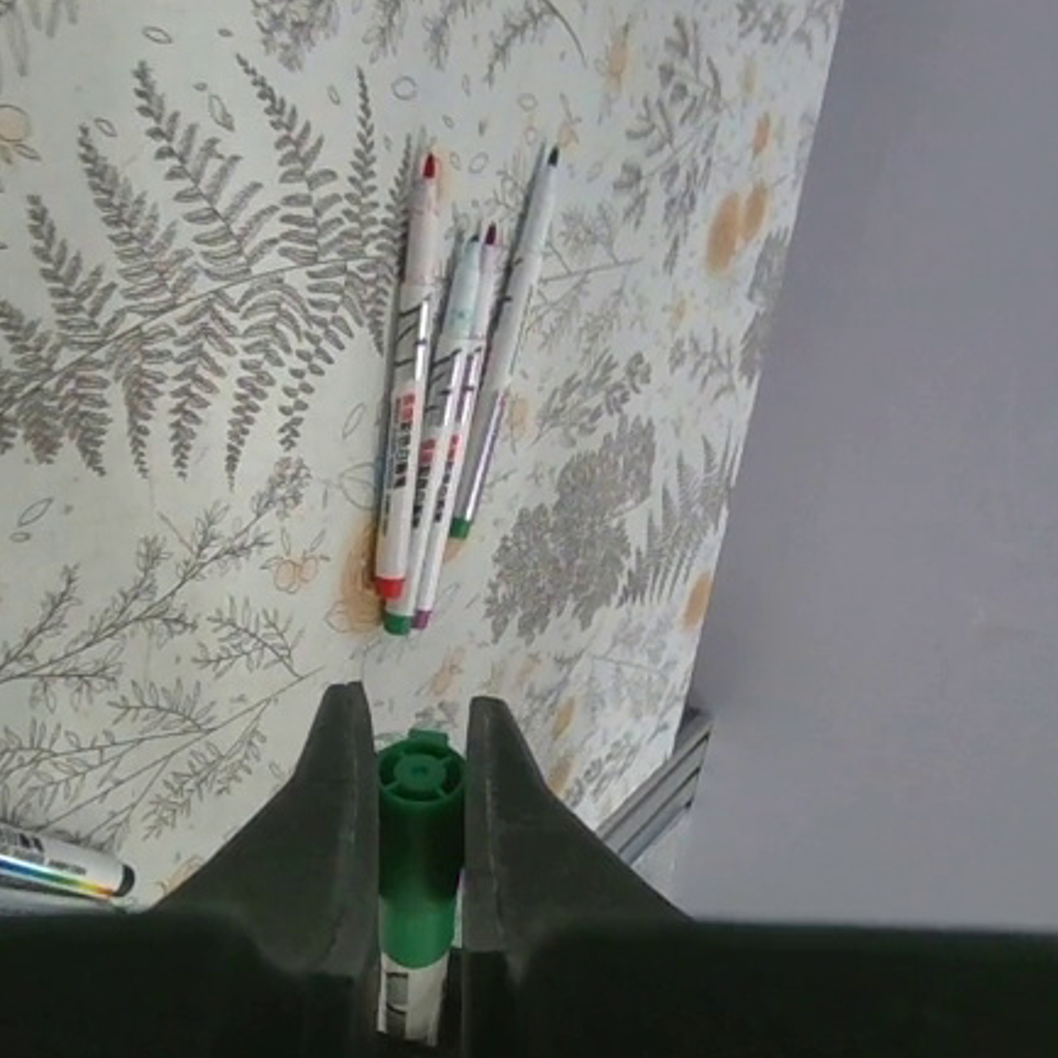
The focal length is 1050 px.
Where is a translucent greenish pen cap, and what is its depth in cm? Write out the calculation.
Position in the image: (416, 763)
Endpoints: (421, 731), (421, 966)
Size in the image = 966 − 731 = 235 px
Real size ≈ 2.6 cm
Depth = focal length × real size / size in the image = 1050 × 2.6 / 235 = 11.6 cm
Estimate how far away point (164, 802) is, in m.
0.293
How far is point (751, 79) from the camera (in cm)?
48.5
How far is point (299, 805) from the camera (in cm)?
9.7
